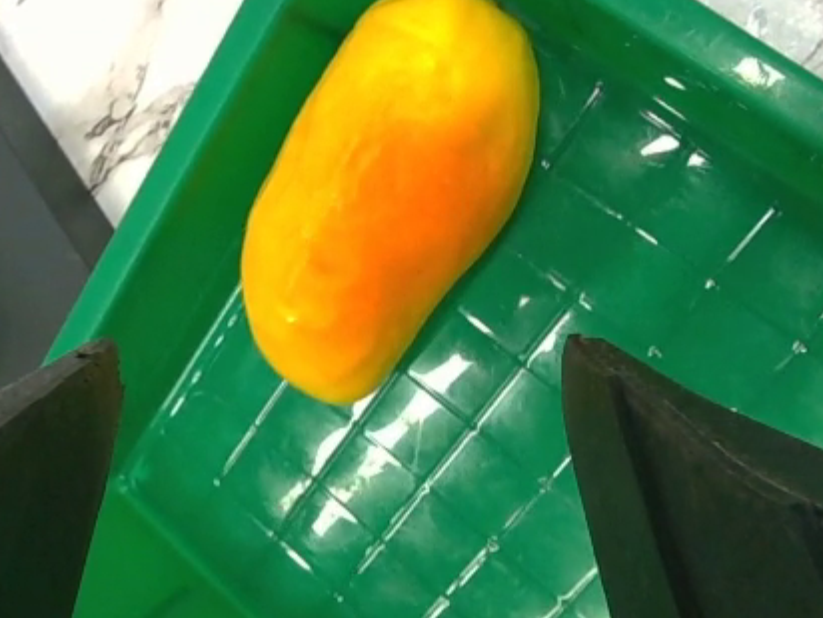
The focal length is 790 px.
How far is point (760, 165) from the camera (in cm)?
20.4
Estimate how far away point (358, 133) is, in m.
0.185
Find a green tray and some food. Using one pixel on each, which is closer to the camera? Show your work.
Green tray: at (314, 569), depth ≈ 26.3 cm
Food: at (398, 175), depth ≈ 18.5 cm
Compare the depths: 18.5 < 26.3
Closer to the camera: food
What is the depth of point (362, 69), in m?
0.185
